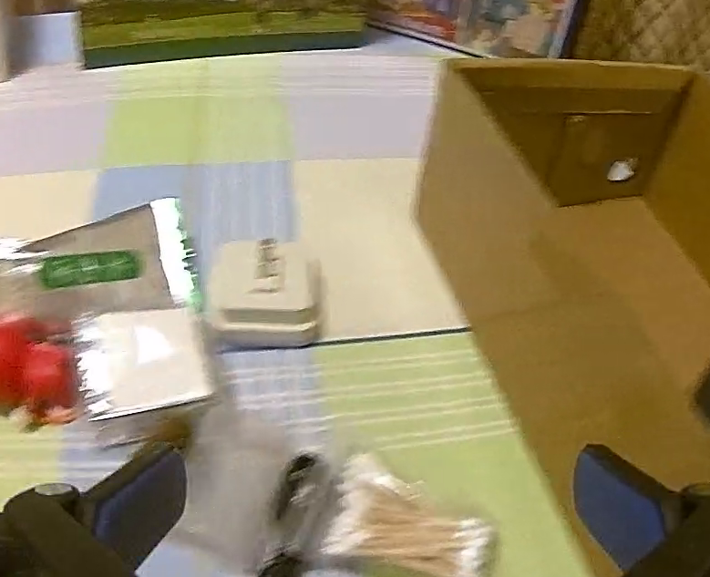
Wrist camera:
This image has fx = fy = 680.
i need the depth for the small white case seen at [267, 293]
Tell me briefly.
The camera is 384 mm from the small white case seen at [267, 293].
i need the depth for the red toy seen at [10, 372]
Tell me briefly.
The camera is 323 mm from the red toy seen at [10, 372].
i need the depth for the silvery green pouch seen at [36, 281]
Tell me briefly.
The camera is 355 mm from the silvery green pouch seen at [36, 281].
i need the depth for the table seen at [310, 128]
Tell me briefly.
The camera is 544 mm from the table seen at [310, 128].
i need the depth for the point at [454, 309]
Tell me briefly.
The camera is 430 mm from the point at [454, 309].
